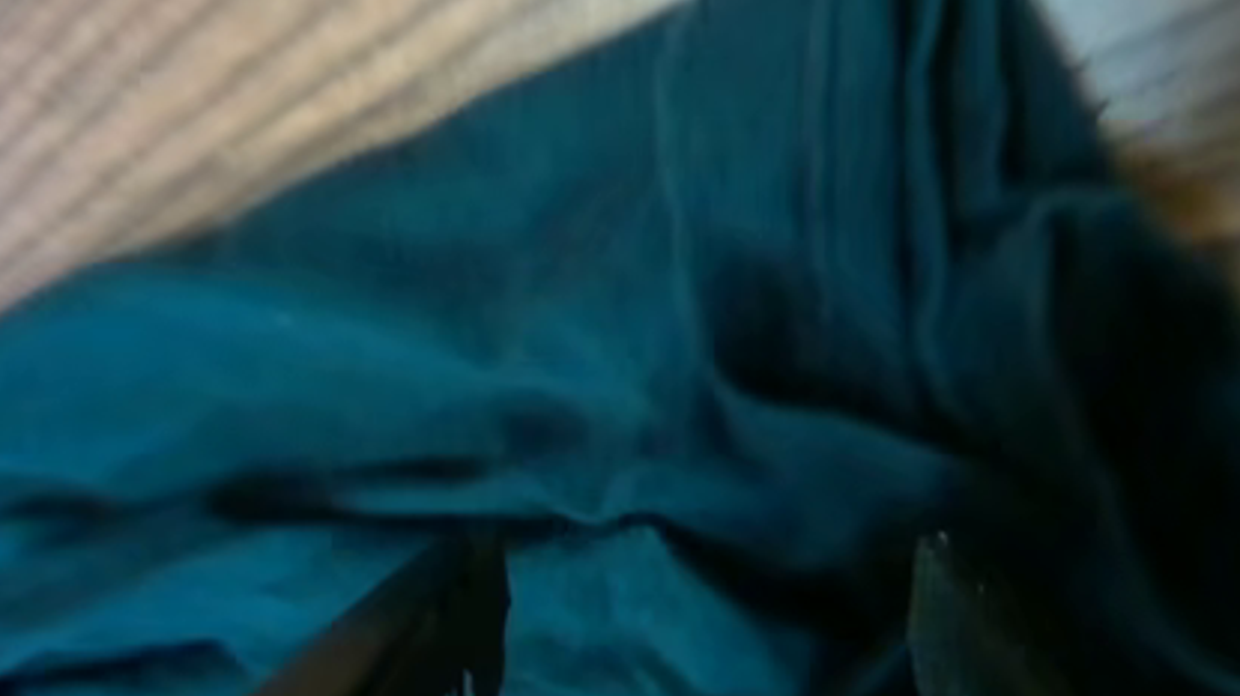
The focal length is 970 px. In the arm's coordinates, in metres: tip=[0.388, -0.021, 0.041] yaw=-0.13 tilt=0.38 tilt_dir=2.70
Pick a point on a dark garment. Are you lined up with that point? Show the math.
Dark garment: pixel (751, 312)
Going straight down, the gripper lands at: (812, 399)
Gap right in the picture ≈ -0.009 m
Gap up in the picture ≈ 0.010 m
Picture right, in the arm's axes = (cos(yaw), sin(yaw)) = (cos(-0.13), sin(-0.13)) = (0.992, -0.130)
Picture up, in the arm's axes = (-sin(yaw), cos(yaw)) = (0.130, 0.992)
Move = gap right · picture right + gap up · picture up = -0.009 · (0.992, -0.130) + 0.010 · (0.130, 0.992) = (-0.008, 0.011) m
New position = tip + move = (0.388, -0.021) + (-0.008, 0.011) = (0.380, -0.010) m
Length of the move = √((-0.008)² + 0.011²) = 0.014 m
Lined up (within 0.02 m)? 0.014 < 0.02, so yes
